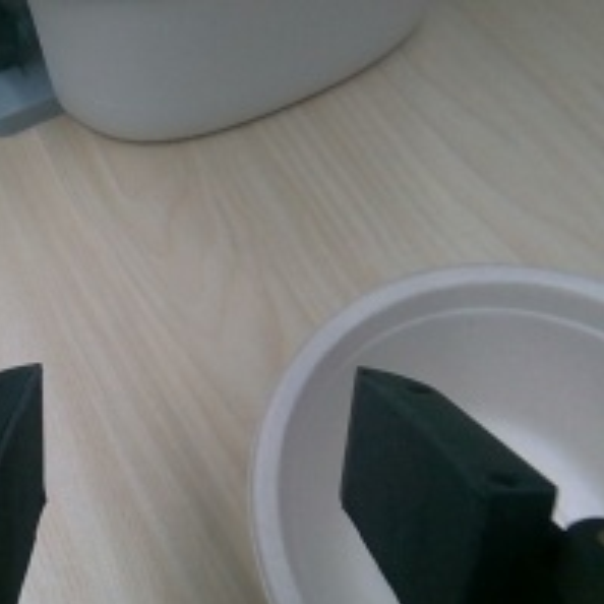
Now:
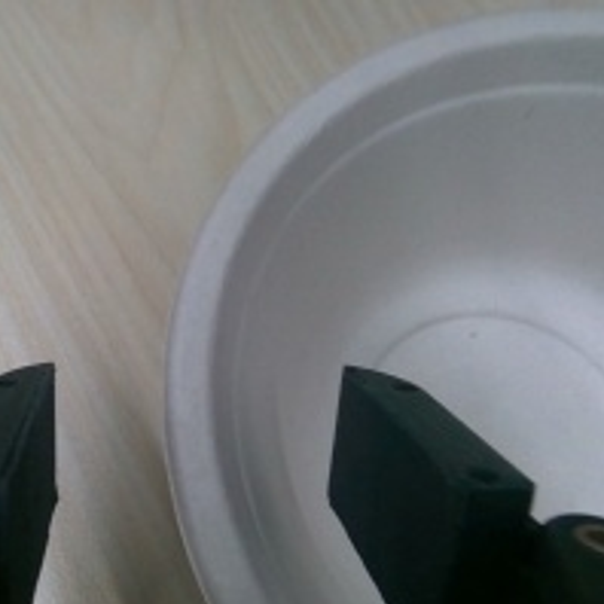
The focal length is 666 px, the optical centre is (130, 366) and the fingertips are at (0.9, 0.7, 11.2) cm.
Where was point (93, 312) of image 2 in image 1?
[183, 448]
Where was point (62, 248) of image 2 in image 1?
[158, 402]
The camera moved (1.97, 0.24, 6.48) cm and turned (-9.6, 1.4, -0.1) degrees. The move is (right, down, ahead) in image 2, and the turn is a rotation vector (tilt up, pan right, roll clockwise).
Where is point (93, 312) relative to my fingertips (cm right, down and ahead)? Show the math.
Same point in image 1: (183, 448)
Lens distortion: small
Corrected for the turn = (183, 448) rotated by (9.6, -1.4, 0.1) degrees = (166, 336)
Disparity in x = 166 − 93 = 73 px
Pixels from centre = 166 − 130 = 36 px
Depth = (focal length × move right − pixels from centre × move ahead) / disparity = (666 × 1.97 − 36 × 6.48) / 73 = (1312.02 − 233.28) / 73 = 1078.74 / 73 = 14.8 cm
Right of the camera = (x − centre x) × depth / focal length = (93 − 130) × 14.8 / 666 = -0.8 cm
Down from the camera = (y − centre y) × depth / focal length = (312 − 366) × 14.8 / 666 = -1.2 cm
From the fingertips = (right, down, depth) − fingertips = (-0.8, -1.2, 14.8) − (0.9, 0.7, 11.2) = (-1.7, -1.9, 3.6) cm
Is that point where the fingertips would close? no
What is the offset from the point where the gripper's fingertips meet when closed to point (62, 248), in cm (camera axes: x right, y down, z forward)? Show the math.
Same point in image 1: (158, 402)
Lens distortion: small
Corrected for the turn = (158, 402) rotated by (9.6, -1.4, 0.1) degrees = (142, 290)
Disparity in x = 142 − 62 = 80 px
Pixels from centre = 142 − 130 = 12 px
Depth = (focal length × move right − pixels from centre × move ahead) / disparity = (666 × 1.97 − 12 × 6.48) / 80 = (1312.02 − 77.76) / 80 = 1234.26 / 80 = 15.4 cm
Right of the camera = (x − centre x) × depth / focal length = (62 − 130) × 15.4 / 666 = -1.6 cm
Down from the camera = (y − centre y) × depth / focal length = (248 − 366) × 15.4 / 666 = -2.7 cm
From the fingertips = (right, down, depth) − fingertips = (-1.6, -2.7, 15.4) − (0.9, 0.7, 11.2) = (-2.5, -3.4, 4.2) cm
Is that point where the fingertips would close? no
